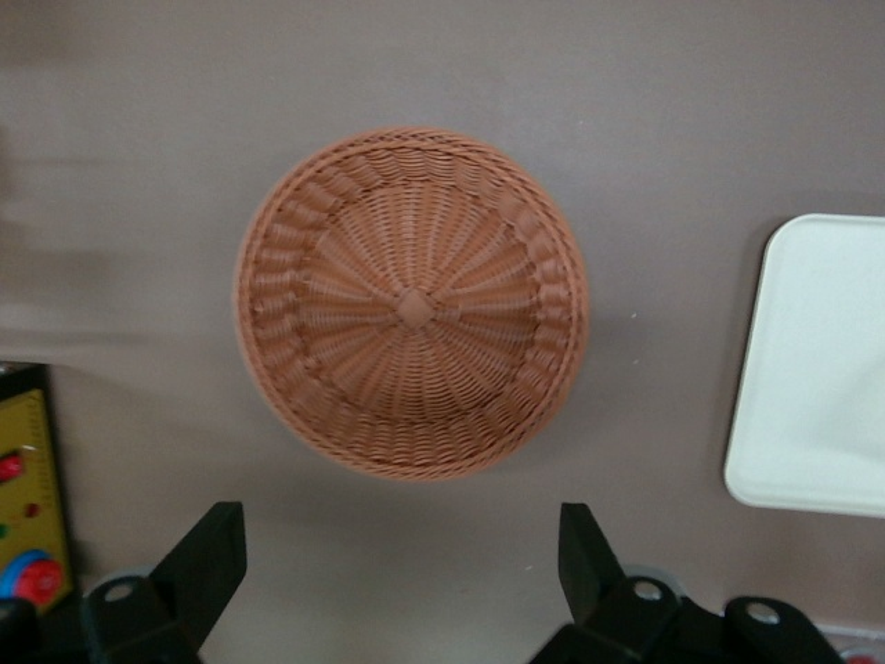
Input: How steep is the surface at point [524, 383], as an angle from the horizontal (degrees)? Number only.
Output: 52
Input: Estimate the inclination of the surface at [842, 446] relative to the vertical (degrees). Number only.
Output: 90
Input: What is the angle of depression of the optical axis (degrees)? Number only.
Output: 77
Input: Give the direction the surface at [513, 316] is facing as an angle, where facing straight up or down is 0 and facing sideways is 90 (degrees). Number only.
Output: 9
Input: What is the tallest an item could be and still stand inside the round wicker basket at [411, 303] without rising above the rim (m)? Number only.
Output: 0.048
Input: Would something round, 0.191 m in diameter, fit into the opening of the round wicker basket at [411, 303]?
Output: Yes
